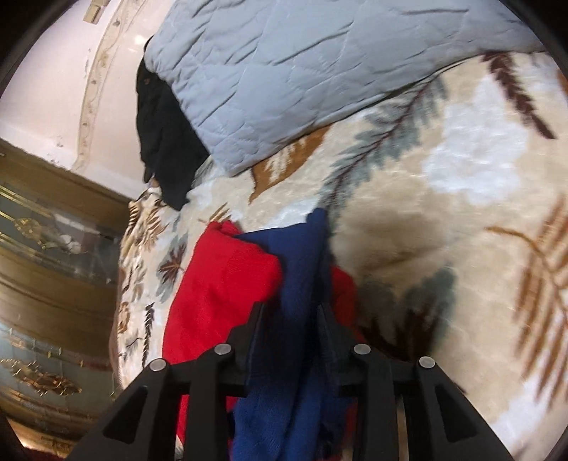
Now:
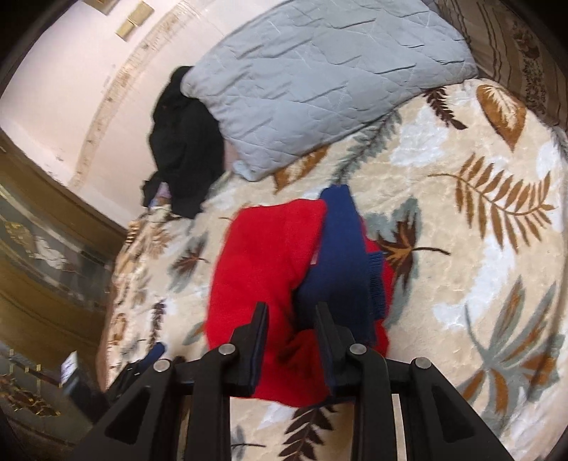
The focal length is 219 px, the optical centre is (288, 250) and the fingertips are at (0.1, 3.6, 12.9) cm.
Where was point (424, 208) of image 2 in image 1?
[463, 299]
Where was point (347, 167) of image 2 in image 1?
[349, 172]
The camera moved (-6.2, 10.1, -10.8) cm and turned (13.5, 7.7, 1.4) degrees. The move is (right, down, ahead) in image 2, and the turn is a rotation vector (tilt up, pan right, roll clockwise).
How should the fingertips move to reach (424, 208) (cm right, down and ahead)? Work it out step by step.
In image 1: (463, 299)
Lens distortion: too large to triangulate
Depth ≈ 21.4 cm
Right of the camera ≈ 15.7 cm
Down from the camera ≈ -4.8 cm
Offset = (right, down, depth) - fingertips = (15.7, -4.8, 21.4) - (0.1, 3.6, 12.9) = (15.6, -8.4, 8.5) cm
Would closing now pinch that exact spot? no
